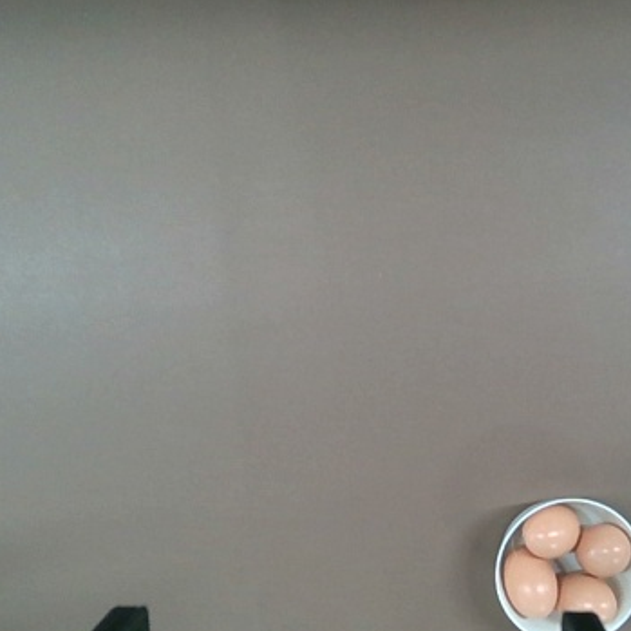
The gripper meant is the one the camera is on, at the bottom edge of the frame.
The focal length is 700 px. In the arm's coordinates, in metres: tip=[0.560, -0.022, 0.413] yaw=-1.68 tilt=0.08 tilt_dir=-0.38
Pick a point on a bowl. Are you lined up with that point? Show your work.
Bowl: at (626, 584)
Where the gripper would land: (378, 427)
Error right in the image ~ 0.195 m
Error up in the image ~ -0.124 m
Image right, in the arm's axes = (cos(yaw), sin(yaw)) = (cos(-1.68), sin(-1.68)) = (-0.109, -0.994)
Image up, in the arm's axes = (-sin(yaw), cos(yaw)) = (0.994, -0.109)
Move = error right * image right + error up * image up = 0.195 * (-0.109, -0.994) + (-0.124) * (0.994, -0.109) = (-0.145, -0.180) m
Goal = tip + move = (0.560, -0.022) + (-0.145, -0.180) = (0.415, -0.202) m
Length of the move = sqrt((-0.145)**2 + (-0.180)**2) = 0.231 m
Lined up (within 0.02 m)? 0.231 >= 0.02, so no
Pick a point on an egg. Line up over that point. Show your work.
Egg: at (530, 577)
Where the gripper would land: (378, 427)
Error right in the image ~ 0.117 m
Error up in the image ~ -0.113 m
Image right, in the arm's axes = (cos(yaw), sin(yaw)) = (cos(-1.68), sin(-1.68)) = (-0.109, -0.994)
Image up, in the arm's axes = (-sin(yaw), cos(yaw)) = (0.994, -0.109)
Move = error right * image right + error up * image up = 0.117 * (-0.109, -0.994) + (-0.113) * (0.994, -0.109) = (-0.125, -0.104) m
Goal = tip + move = (0.560, -0.022) + (-0.125, -0.104) = (0.435, -0.126) m
Length of the move = sqrt((-0.125)**2 + (-0.104)**2) = 0.163 m
Lined up to begin with (within 0.02 m)? 0.163 >= 0.02, so no
